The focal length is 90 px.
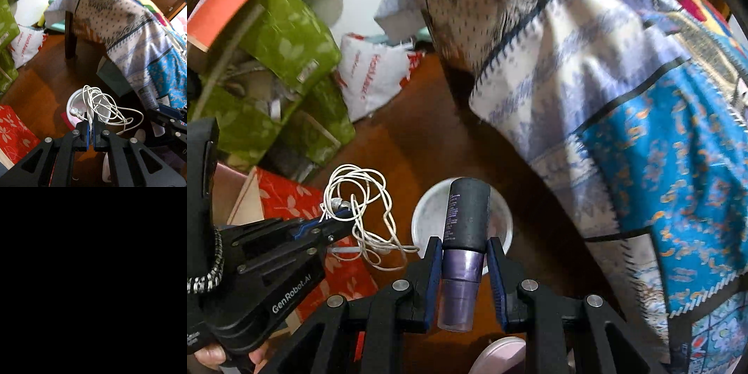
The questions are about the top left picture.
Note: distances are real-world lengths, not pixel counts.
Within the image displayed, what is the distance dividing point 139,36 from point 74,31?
0.250 m

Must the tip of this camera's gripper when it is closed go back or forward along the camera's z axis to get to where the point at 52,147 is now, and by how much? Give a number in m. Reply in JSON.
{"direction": "back", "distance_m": 0.072}

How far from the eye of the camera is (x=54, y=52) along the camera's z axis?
0.570 meters

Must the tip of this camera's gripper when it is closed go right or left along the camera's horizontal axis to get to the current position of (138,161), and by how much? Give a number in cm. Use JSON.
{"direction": "right", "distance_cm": 3.5}

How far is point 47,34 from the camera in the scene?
0.542m

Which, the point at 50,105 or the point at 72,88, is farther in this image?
the point at 72,88

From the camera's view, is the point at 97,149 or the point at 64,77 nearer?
the point at 97,149

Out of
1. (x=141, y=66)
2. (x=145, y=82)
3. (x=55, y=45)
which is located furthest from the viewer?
(x=55, y=45)

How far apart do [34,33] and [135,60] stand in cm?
62.4

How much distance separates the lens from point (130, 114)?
0.600 meters

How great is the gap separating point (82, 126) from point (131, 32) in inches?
8.74

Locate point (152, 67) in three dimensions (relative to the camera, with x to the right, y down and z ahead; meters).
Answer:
(0.177, -0.077, 0.213)

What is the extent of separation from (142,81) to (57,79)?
0.485 m

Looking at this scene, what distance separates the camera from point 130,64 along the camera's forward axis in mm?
229

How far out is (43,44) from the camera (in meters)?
0.558

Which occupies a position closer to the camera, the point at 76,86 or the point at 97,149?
the point at 97,149

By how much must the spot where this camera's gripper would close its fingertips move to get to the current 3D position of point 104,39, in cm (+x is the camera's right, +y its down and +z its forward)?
(3.6, -18.9, 9.1)

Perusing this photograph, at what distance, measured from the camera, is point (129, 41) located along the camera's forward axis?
17.9cm

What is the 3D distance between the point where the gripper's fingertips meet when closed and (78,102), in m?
0.362

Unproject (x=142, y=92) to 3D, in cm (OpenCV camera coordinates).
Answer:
(8.0, -0.2, 12.9)

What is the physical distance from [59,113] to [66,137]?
463 mm

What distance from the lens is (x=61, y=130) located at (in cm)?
46.9

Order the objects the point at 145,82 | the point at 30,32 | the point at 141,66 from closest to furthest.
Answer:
the point at 141,66 → the point at 145,82 → the point at 30,32

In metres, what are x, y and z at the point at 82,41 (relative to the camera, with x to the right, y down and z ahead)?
(-0.092, -0.435, 0.654)

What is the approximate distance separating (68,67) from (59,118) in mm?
341

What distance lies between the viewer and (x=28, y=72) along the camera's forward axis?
488 mm

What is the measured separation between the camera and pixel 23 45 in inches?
14.81
